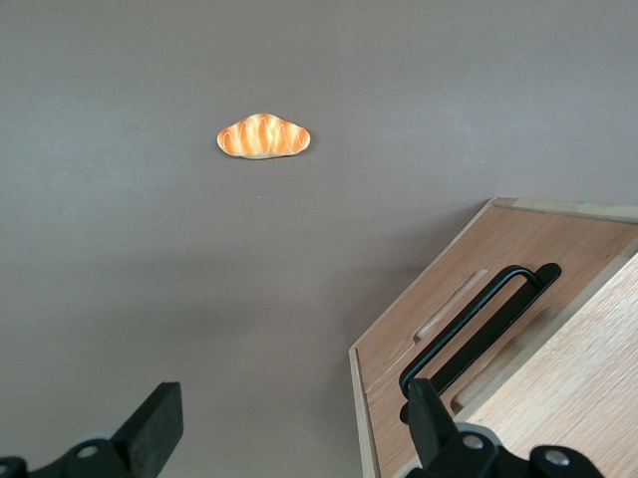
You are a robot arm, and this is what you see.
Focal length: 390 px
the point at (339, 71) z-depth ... 56cm
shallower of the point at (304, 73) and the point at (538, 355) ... the point at (538, 355)
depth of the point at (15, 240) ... 60cm
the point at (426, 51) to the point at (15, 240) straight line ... 68cm
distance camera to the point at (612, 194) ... 58cm
